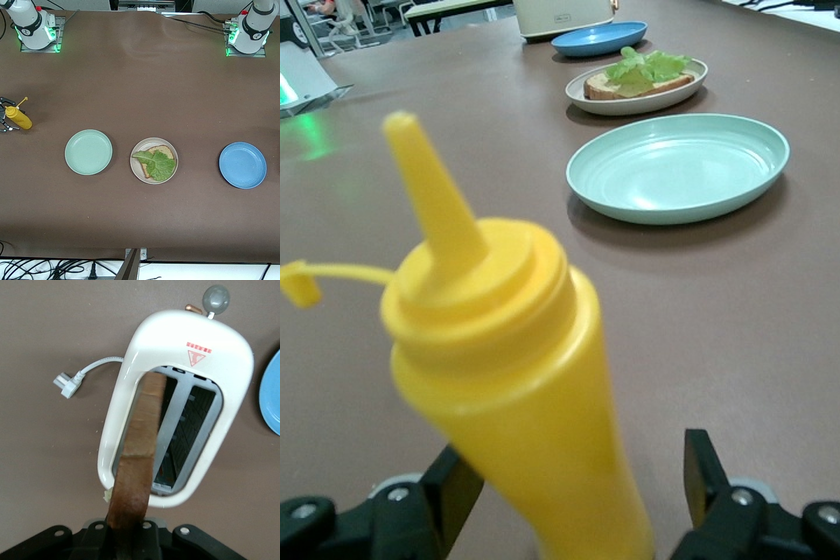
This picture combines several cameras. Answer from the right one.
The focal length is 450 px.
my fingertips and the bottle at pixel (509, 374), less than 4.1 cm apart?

no

